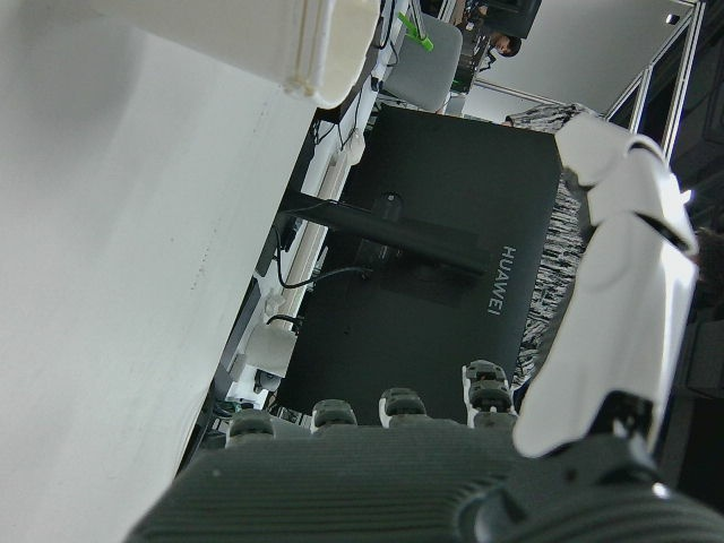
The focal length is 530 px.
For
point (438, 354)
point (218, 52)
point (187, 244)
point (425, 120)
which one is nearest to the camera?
point (218, 52)

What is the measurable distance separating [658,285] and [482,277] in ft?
2.224

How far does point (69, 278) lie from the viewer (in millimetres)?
277

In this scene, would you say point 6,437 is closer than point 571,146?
No

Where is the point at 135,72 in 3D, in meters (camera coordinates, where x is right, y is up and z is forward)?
(-0.121, 0.107, 0.277)

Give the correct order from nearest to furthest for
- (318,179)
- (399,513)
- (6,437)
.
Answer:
(399,513) < (6,437) < (318,179)

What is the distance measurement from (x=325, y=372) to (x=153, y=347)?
0.401 meters

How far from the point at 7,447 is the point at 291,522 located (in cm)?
25.4

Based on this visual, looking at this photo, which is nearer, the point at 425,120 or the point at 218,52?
the point at 218,52

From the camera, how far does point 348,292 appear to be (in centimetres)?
79.5

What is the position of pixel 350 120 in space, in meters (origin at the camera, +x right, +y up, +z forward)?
(-0.029, 0.338, 1.144)

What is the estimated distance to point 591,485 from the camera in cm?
8.6

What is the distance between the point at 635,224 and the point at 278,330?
0.853 metres

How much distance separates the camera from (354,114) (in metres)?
1.176

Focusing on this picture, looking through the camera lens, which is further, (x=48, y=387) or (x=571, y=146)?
(x=48, y=387)

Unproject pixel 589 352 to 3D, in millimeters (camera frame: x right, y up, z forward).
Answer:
(43, -15, 99)

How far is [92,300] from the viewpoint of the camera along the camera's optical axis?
0.301 m

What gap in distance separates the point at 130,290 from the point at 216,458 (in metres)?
0.270

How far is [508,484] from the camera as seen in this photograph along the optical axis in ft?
0.303

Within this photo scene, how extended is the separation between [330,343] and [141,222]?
47.9 centimetres

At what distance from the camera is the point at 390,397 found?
0.689 ft

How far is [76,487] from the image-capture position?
0.347m

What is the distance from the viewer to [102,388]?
1.119ft
